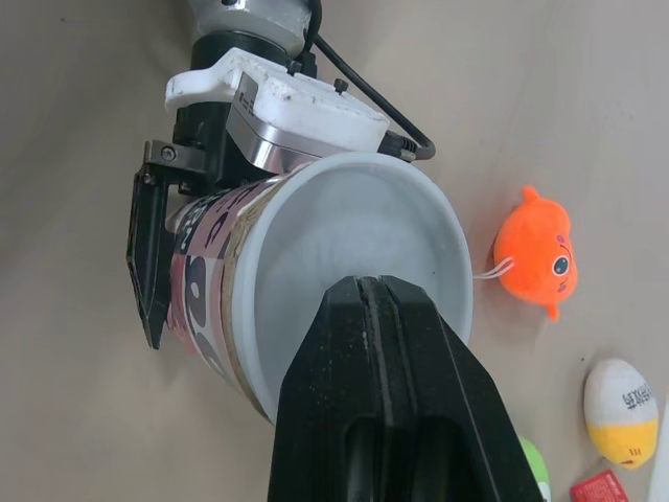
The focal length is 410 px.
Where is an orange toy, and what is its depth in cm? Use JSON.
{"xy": [533, 245], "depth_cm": 31.0}
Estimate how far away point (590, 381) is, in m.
0.391
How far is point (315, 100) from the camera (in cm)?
12.6
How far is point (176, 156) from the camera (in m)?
0.165
